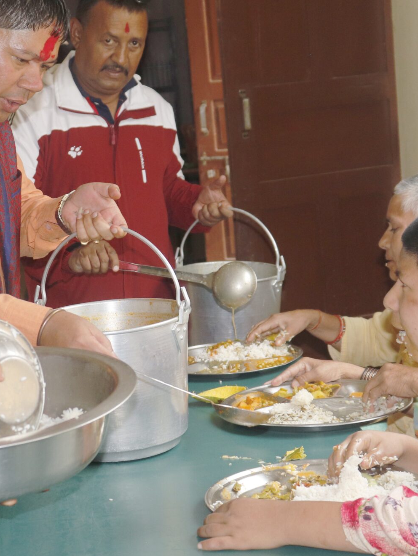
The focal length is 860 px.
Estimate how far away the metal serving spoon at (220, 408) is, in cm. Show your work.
Opposite edges: (138, 378), (267, 421)
True size across the line of sight ≈ 30.7 cm
Size in the image = √((267 - 138)² + (421 - 378)²) = 136 px
Depth = focal length · true size / size in the image = 860 · 30.7 / 136 = 194.1 cm
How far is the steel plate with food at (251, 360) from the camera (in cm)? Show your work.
Opposite edges: (188, 363), (301, 349)
True size across the line of sight ≈ 33.4 cm
Size in the image = √((301 - 188)² + (363 - 349)²) = 114 px
Depth = focal length · true size / size in the image = 860 · 33.4 / 114 = 252.0 cm
